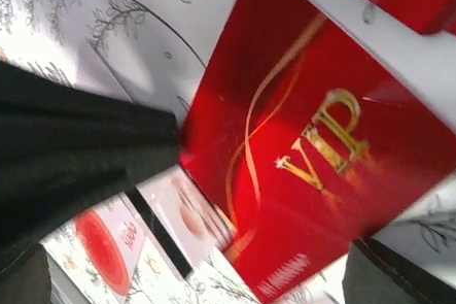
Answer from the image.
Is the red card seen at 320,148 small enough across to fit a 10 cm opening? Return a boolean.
true
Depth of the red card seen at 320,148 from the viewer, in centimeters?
Maybe 9.4 cm.
